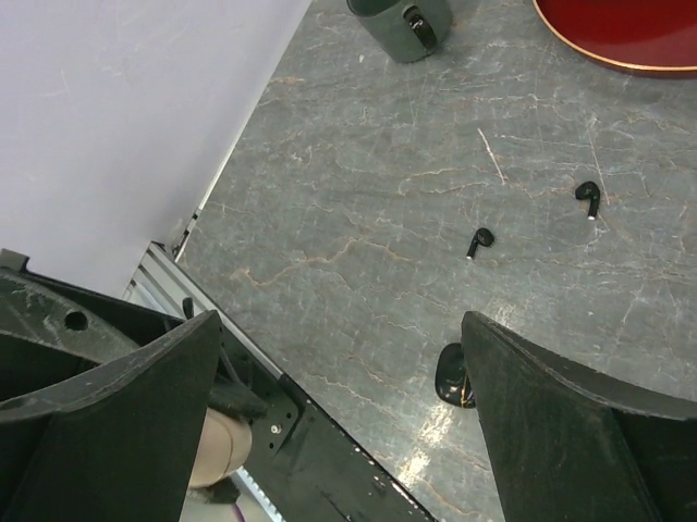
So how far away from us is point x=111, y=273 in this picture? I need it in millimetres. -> 678 millimetres or so.
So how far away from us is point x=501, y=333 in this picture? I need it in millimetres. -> 119 millimetres or so.
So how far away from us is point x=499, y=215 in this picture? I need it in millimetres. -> 396 millimetres or so.
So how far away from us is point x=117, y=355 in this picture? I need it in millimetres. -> 162 millimetres or so.
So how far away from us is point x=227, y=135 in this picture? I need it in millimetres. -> 706 millimetres or so.
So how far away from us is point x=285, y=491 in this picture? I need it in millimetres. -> 449 millimetres or so.
